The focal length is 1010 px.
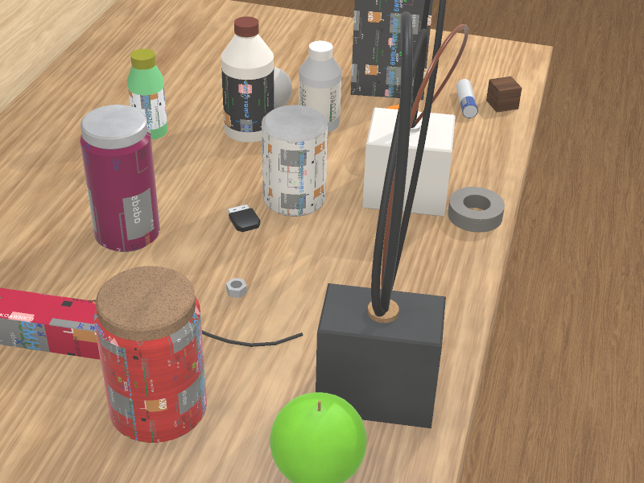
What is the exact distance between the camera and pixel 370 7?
1309 millimetres

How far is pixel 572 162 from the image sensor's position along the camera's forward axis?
2699 millimetres

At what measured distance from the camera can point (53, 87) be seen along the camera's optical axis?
4.566ft

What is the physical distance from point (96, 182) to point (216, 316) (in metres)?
0.190

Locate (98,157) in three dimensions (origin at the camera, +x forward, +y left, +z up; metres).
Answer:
(1.030, 0.228, 0.086)

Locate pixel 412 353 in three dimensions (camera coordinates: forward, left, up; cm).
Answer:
(86.4, -7.8, -9.6)

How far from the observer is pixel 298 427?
2.708ft

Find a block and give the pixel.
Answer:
[504, 94]

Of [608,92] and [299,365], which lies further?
[608,92]

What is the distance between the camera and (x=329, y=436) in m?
0.820

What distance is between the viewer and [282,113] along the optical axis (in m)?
1.137

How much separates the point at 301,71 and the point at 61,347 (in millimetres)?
493

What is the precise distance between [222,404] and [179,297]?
0.471ft

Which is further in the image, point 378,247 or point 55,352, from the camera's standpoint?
point 55,352

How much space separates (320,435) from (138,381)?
16.0 centimetres

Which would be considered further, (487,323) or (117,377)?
(487,323)

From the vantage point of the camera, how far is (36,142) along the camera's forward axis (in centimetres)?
128.2

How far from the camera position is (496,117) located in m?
1.354

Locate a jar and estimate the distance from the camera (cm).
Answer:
[151, 353], 82.6 cm
